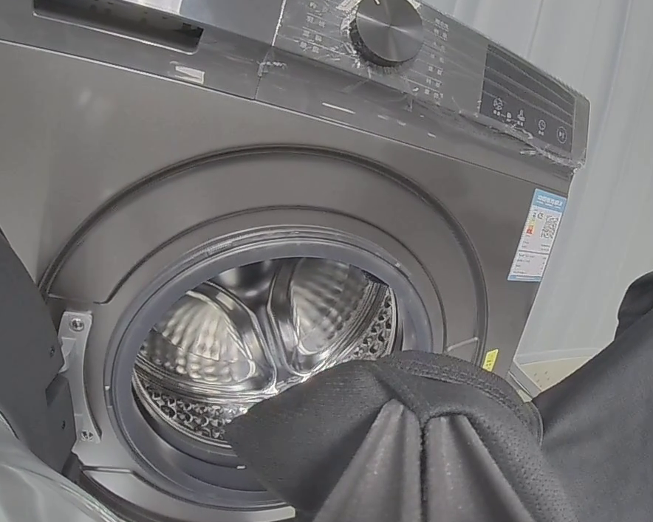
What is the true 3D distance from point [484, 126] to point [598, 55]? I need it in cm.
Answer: About 92.6cm
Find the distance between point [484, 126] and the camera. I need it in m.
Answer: About 0.318m
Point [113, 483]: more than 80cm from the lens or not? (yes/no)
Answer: No
